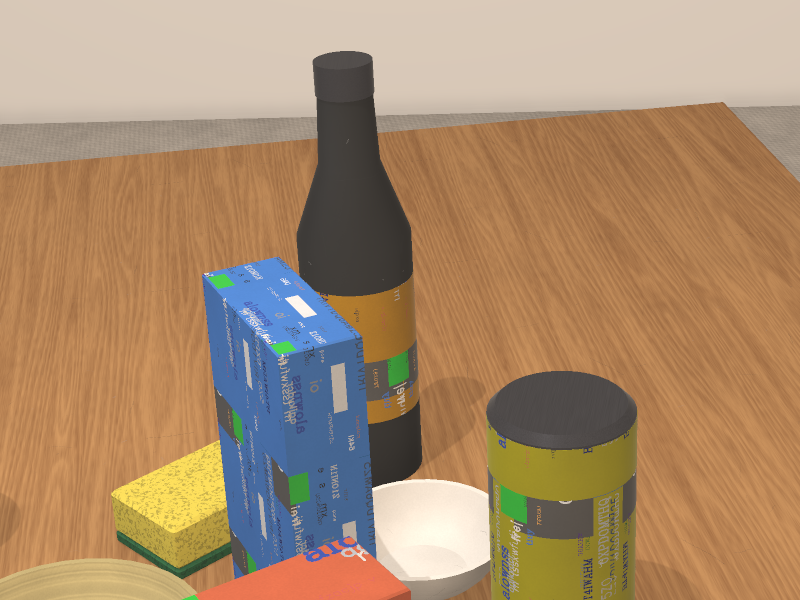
> Find out if the bottle @ (364,257) is farther than 210 cm from the camera
A: No
B: Yes
A
> Find out if the bowl @ (432,535) is farther than 40 cm from the camera
A: Yes
B: No
A
> Find out if the surface at (318,191) is farther than 40 cm from the camera
A: No
B: Yes
B
> Find out if the surface at (615,373) is farther than 230 cm from the camera
A: No
B: Yes
A
> Find out if the surface at (465,578) is farther than 100 cm from the camera
A: Yes
B: No
B
> Find out if the surface at (775,6) is farther than 200 cm from the camera
A: No
B: Yes
B
> How far into the scene is the surface at (633,429), counting from the camera?
A: 23.5 cm
B: 73.1 cm
C: 41.4 cm
D: 128.9 cm
B
> How far do you reckon the surface at (465,578) is from the bottle @ (364,257)?
A: 50.3 cm
B: 17.2 cm
C: 29.4 cm
D: 10.0 cm
B
